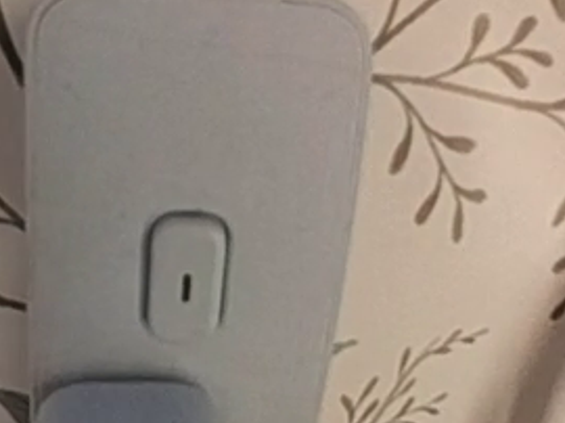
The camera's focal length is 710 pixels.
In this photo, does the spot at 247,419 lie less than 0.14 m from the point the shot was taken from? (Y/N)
Y.
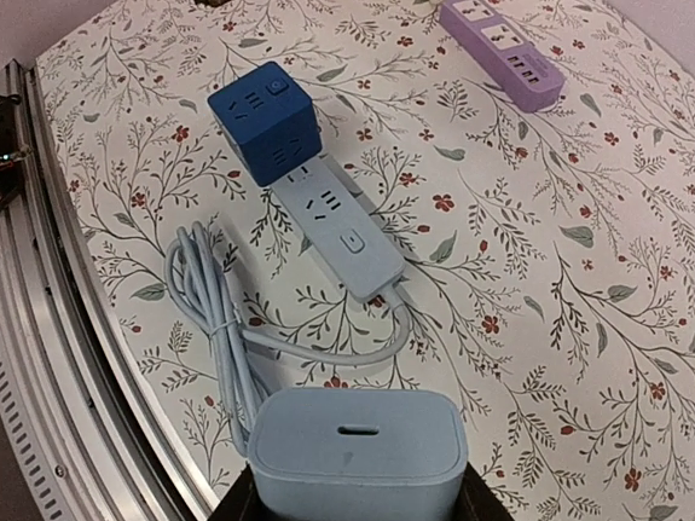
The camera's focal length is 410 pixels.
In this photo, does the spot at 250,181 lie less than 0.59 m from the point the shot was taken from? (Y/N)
Y.
